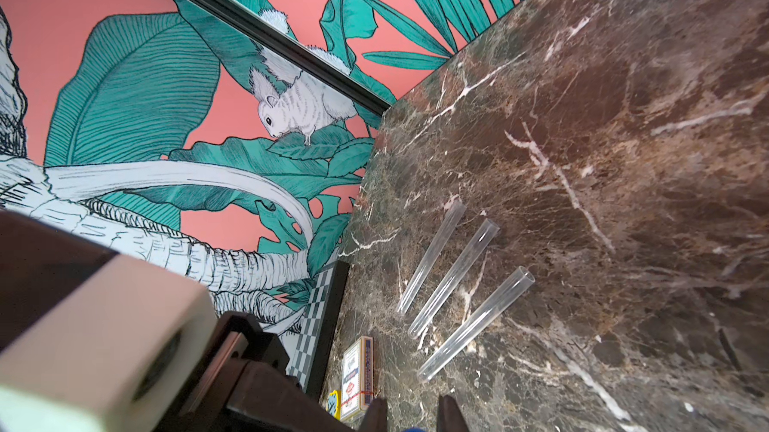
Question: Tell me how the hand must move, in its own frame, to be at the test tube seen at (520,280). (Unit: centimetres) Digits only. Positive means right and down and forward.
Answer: (8.3, 3.6, 12.1)

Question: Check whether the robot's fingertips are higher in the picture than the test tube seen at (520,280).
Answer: no

